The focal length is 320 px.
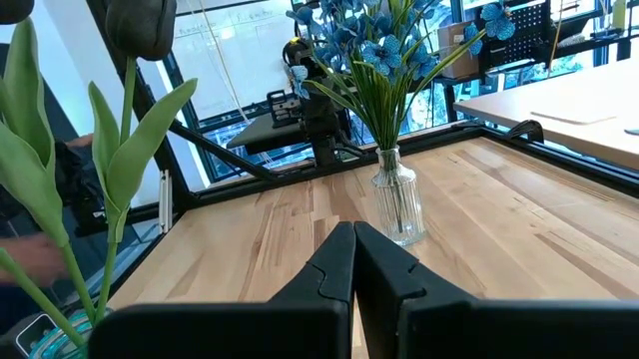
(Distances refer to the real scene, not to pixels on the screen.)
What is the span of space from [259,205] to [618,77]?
112.4 cm

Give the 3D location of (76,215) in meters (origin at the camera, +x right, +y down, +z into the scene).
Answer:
(-0.618, 0.090, 0.793)

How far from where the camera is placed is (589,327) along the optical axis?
3.5 cm

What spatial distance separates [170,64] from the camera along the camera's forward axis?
3002 mm

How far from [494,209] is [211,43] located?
3.183 meters

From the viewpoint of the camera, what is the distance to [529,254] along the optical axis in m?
0.350

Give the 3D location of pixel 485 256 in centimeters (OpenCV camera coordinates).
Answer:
(18.2, 8.8, 36.6)

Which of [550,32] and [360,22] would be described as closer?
[360,22]

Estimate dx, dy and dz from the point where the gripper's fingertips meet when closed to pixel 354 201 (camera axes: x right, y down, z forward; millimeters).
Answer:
(43, 23, 485)

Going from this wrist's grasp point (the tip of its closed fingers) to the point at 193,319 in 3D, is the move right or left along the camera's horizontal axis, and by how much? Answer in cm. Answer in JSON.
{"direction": "left", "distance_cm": 2.5}

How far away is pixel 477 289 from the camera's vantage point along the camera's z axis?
1.059 ft

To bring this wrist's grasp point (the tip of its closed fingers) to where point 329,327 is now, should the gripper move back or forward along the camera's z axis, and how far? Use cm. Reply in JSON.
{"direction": "back", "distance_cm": 7.5}

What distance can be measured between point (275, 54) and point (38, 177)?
3295 mm

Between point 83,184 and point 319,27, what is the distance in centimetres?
75.6

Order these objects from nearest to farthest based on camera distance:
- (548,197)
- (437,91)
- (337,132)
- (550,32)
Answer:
(548,197), (337,132), (550,32), (437,91)

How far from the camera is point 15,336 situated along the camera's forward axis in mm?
362

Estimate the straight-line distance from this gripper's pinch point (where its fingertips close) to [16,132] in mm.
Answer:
167

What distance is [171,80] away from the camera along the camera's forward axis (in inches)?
120.14

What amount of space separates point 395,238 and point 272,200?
0.347m

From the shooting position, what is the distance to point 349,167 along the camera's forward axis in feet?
2.534

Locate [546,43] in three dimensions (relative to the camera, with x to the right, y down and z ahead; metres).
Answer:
(1.544, -0.952, 2.234)

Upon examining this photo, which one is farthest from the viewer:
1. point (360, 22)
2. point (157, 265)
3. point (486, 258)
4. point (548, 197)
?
point (157, 265)

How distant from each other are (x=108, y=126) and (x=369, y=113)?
0.260 meters

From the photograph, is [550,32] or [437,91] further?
[437,91]

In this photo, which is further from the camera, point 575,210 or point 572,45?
point 572,45

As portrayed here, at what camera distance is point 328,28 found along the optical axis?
314 millimetres

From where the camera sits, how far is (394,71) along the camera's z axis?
0.343 m
